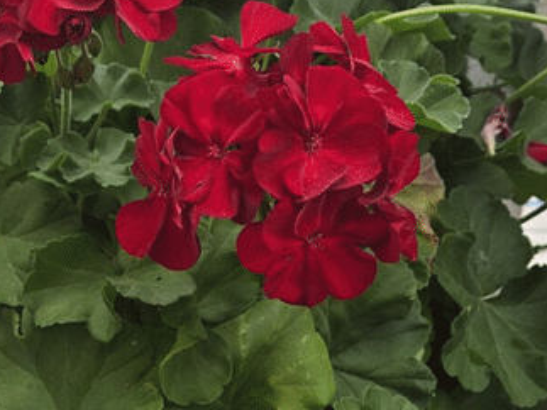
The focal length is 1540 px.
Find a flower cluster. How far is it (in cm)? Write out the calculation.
Position in the image: (278, 155)
Edges: (139, 134), (410, 182)
Apparent size = sqrt((410 - 139)**2 + (182 - 134)**2) = 275 px
Real size ~ 8.7 cm
Distance = focal length * real size / apparent size = 1540 * 8.7 / 275 = 48.7 cm
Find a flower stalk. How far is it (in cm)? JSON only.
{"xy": [495, 14], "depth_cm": 61.4}
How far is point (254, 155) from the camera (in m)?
0.484
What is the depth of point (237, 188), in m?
0.486
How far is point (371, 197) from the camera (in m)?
0.485
